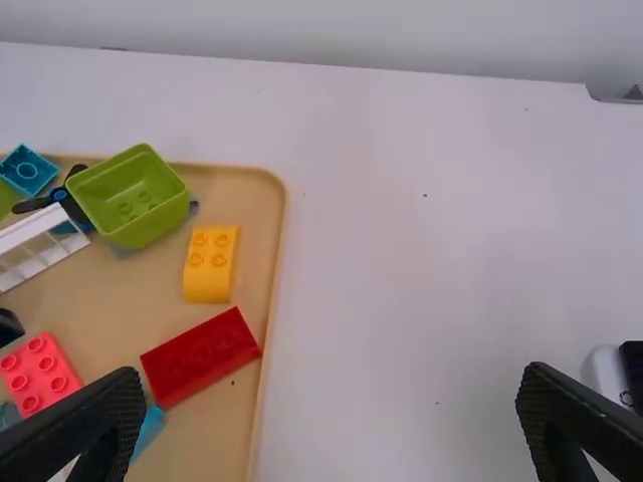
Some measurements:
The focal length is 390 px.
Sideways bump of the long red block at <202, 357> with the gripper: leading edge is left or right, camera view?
left
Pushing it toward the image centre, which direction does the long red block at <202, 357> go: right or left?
right
